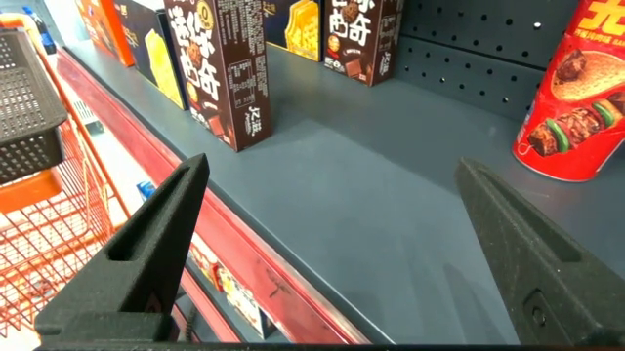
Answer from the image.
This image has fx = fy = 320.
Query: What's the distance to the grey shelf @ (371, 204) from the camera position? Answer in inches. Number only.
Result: 10.2
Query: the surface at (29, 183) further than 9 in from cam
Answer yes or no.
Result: Yes
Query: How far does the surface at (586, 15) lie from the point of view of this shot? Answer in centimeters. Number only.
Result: 22.0
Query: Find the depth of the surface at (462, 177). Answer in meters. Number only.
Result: 0.118
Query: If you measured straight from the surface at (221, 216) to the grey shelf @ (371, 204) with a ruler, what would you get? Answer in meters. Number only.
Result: 0.120
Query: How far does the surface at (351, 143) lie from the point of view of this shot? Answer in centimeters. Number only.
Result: 32.0
